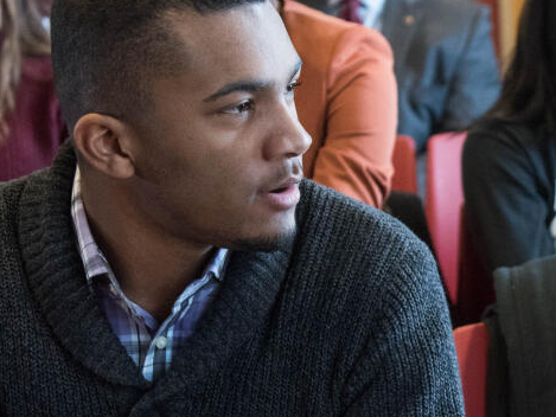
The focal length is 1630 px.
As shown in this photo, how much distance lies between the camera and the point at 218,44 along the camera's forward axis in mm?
1484

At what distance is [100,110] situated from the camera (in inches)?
60.0

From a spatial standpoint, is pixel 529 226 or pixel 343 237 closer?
pixel 343 237

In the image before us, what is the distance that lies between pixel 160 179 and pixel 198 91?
0.09 m

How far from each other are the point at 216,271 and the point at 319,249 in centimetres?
10

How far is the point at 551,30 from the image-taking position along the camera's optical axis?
277cm

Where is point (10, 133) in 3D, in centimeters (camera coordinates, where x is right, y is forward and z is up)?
(-49, 322, 14)

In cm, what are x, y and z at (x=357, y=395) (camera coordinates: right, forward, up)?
(7, 153, -17)

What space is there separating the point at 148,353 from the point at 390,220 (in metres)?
0.26

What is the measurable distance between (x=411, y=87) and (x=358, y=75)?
1.66 meters

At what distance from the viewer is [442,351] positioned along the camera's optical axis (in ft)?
5.10

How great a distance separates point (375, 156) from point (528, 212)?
10.4 inches

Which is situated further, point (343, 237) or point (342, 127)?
point (342, 127)

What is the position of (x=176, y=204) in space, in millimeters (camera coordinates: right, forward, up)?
(-89, 1505, 4)

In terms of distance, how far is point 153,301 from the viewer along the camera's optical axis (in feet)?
5.19

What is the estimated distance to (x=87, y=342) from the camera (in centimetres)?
151

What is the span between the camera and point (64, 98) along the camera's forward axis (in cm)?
157

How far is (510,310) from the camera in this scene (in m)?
1.87

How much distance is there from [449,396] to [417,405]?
0.14 feet

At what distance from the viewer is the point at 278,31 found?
60.3 inches
